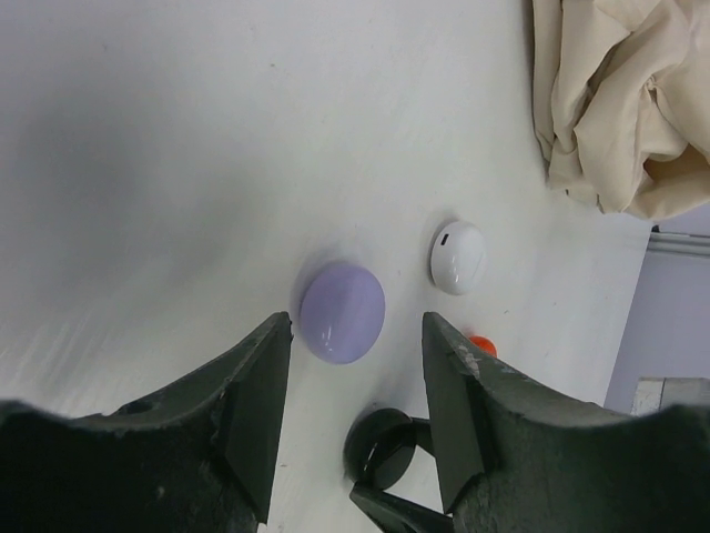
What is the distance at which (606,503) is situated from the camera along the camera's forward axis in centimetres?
4.6

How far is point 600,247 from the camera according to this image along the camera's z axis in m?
0.575

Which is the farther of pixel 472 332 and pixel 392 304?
pixel 472 332

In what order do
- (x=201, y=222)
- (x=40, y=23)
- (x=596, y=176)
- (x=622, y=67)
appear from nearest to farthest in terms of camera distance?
(x=40, y=23) → (x=201, y=222) → (x=622, y=67) → (x=596, y=176)

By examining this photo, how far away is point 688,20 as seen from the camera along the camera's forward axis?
0.315 m

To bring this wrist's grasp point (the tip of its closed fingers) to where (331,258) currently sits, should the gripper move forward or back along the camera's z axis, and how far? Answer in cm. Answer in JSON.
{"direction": "forward", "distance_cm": 6.6}

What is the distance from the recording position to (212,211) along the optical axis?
0.166m

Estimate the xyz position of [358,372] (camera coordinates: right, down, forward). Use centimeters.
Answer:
(-0.2, 6.0, 24.4)

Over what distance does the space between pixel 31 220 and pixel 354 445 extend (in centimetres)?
18.8

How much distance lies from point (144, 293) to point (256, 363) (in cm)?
7.6

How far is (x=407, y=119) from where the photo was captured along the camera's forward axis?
0.243 meters

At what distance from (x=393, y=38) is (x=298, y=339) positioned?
6.36 inches

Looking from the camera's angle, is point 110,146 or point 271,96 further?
point 271,96

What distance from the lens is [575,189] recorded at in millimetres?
431

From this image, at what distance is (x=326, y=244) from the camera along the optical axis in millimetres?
212

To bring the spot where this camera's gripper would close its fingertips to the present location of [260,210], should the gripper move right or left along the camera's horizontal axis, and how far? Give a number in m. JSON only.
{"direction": "left", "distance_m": 0.040}

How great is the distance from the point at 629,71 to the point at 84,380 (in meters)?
0.374

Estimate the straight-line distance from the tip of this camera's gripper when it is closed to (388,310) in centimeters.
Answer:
10.9

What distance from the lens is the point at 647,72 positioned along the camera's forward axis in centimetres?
30.5

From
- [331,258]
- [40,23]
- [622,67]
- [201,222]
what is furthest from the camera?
[622,67]

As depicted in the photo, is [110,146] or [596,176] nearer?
[110,146]

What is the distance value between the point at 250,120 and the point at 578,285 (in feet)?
1.563

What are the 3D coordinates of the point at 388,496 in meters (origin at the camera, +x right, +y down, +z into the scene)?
(0.014, 0.122, 0.227)

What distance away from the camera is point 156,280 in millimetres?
154

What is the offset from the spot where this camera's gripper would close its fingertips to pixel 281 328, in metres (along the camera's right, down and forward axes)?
(-0.022, 0.000, -0.019)

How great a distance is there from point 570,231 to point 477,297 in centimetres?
20.6

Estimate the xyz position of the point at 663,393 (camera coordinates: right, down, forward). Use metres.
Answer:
(0.106, 0.045, 0.150)
